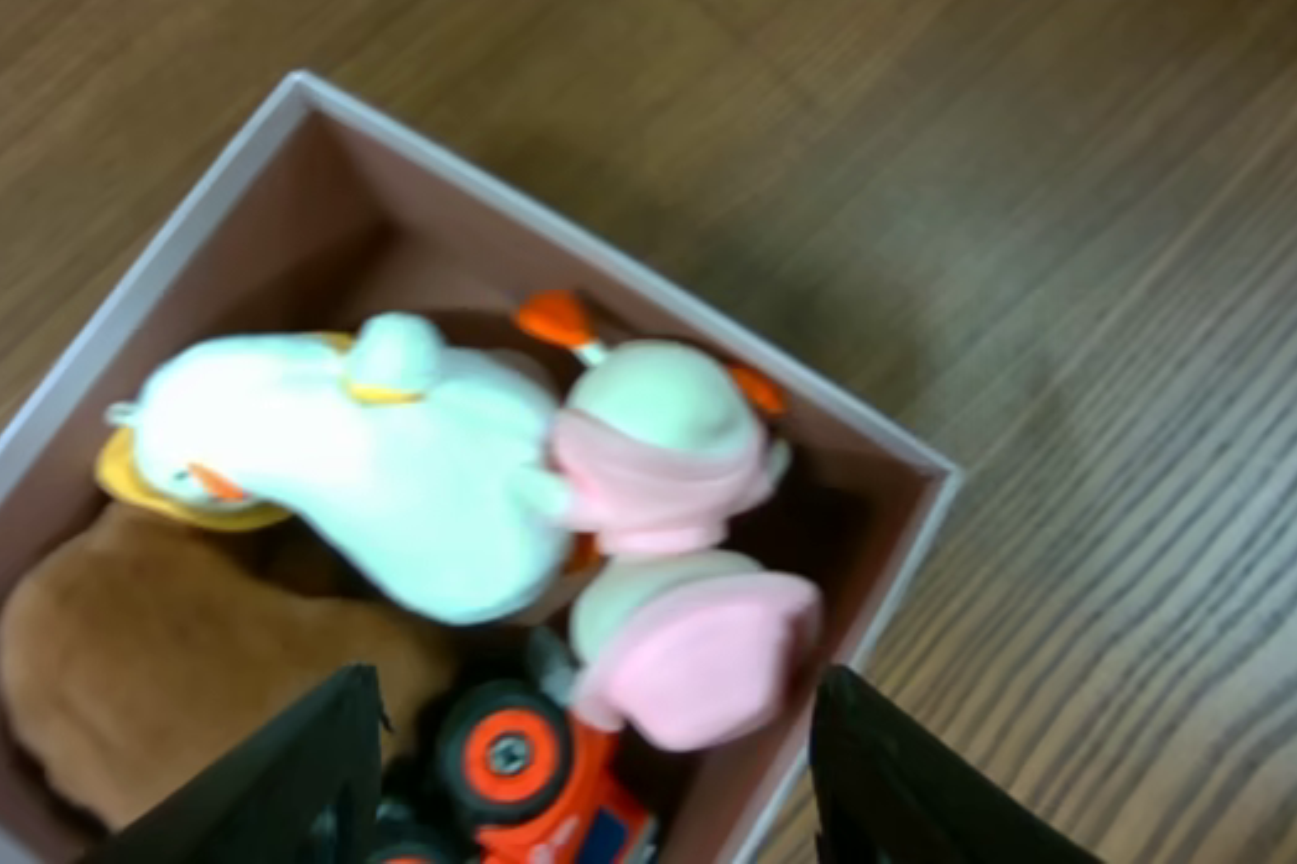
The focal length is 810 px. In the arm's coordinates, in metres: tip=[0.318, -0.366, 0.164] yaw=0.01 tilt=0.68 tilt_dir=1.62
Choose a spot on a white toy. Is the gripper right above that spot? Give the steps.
White toy: pixel (377, 432)
Going straight down, the gripper lands at: (607, 654)
Error right in the image ≈ -0.057 m
Error up in the image ≈ 0.052 m
Image right, in the arm's axes = (cos(yaw), sin(yaw)) = (cos(0.01), sin(0.01)) = (1.000, 0.010)
Image up, in the arm's axes = (-sin(yaw), cos(yaw)) = (-0.010, 1.000)
Move = error right · image right + error up · image up = -0.057 · (1.000, 0.010) + 0.052 · (-0.010, 1.000) = (-0.058, 0.051) m
New position = tip + move = (0.318, -0.366) + (-0.058, 0.051) = (0.260, -0.315) m
Distance to move = √((-0.058)² + 0.051²) = 0.077 m
Lined up (within 0.02 m)? 0.077 ≥ 0.02, so no
